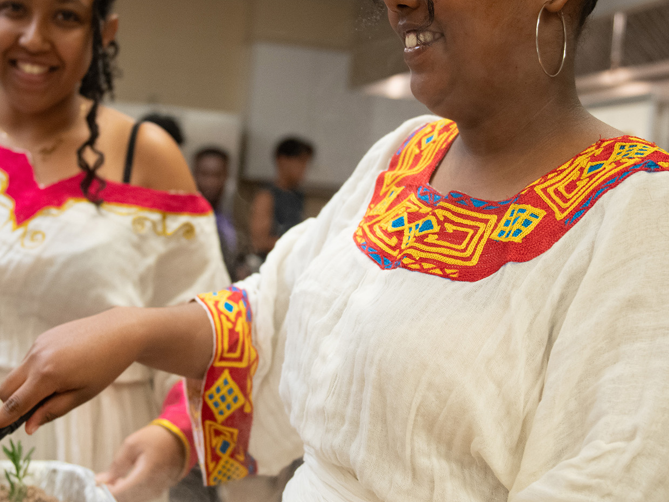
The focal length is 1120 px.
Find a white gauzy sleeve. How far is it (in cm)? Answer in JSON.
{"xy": [265, 334], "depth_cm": 116.6}
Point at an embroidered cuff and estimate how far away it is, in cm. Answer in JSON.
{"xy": [225, 390], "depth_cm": 116.9}
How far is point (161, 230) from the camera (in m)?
1.560
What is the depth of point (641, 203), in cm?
85.9
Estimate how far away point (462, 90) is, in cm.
96.5
